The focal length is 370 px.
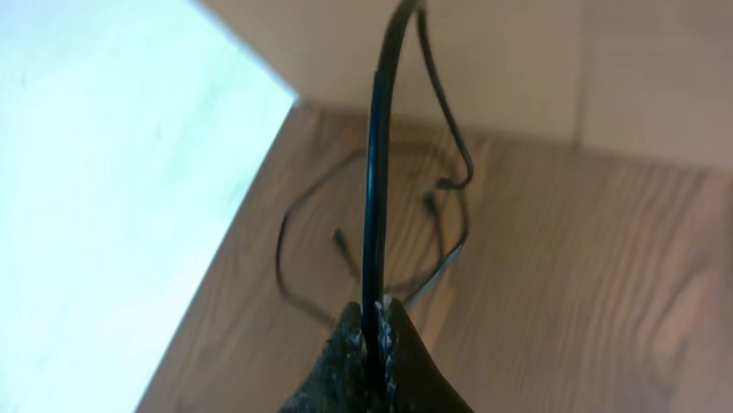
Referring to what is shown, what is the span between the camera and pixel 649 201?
33.8 centimetres

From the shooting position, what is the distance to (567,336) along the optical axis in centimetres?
32.8

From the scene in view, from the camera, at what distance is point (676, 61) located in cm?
23.7

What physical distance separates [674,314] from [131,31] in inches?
23.12

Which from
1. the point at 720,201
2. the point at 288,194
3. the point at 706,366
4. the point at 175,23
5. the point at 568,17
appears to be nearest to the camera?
the point at 568,17

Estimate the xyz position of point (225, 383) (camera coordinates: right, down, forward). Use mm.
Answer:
(-177, 230, 474)

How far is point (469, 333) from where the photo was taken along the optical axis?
0.366 metres

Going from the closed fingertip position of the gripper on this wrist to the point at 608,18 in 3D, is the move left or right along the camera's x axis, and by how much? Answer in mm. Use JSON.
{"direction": "right", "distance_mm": 156}

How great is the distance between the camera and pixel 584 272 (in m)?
0.341

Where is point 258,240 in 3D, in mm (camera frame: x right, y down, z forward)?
(-153, 52, 544)

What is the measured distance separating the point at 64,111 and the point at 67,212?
0.351 ft

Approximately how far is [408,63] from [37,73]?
0.356 metres

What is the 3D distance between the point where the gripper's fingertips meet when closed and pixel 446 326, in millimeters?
309

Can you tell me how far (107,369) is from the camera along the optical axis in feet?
1.554

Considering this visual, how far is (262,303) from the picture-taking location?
496mm

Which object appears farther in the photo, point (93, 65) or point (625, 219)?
point (93, 65)

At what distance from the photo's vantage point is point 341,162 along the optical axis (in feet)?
1.727

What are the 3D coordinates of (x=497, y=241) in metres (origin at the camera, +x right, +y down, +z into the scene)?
(0.141, 0.038, 0.387)

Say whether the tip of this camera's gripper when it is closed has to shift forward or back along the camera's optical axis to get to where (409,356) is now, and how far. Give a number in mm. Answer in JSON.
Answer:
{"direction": "back", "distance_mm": 25}

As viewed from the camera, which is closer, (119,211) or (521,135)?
(521,135)

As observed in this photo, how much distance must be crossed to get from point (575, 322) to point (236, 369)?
1.297 feet

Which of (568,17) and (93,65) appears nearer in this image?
(568,17)

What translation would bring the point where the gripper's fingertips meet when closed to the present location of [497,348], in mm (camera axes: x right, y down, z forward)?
(128, 100, 255)

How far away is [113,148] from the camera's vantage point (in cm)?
41.7

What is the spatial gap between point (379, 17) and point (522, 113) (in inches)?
6.50

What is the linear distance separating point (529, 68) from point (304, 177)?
0.342 m

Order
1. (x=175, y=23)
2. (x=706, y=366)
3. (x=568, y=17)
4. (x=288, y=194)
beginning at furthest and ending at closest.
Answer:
(x=288, y=194) > (x=175, y=23) > (x=706, y=366) > (x=568, y=17)
